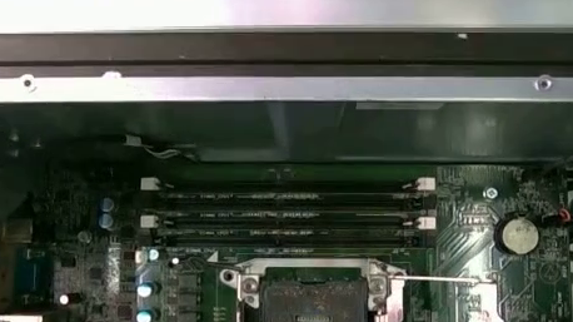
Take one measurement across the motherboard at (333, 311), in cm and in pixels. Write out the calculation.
True span: about 29.9 cm
Edge pixels: (9, 312), (569, 311)
Span in the image = sqrt((569 - 9)^2 + (312 - 311)^2) = 560 px
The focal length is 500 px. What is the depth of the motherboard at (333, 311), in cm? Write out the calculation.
Depth = focal length * true span / span in the image = 500 * 29.9 / 560 = 26.7 cm
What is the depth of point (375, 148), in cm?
25.0
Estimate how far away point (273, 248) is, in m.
0.276
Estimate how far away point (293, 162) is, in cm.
27.9
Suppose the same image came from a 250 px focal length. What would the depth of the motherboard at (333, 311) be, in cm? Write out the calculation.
Depth = focal length * true span / span in the image = 250 * 29.9 / 560 = 13.3 cm
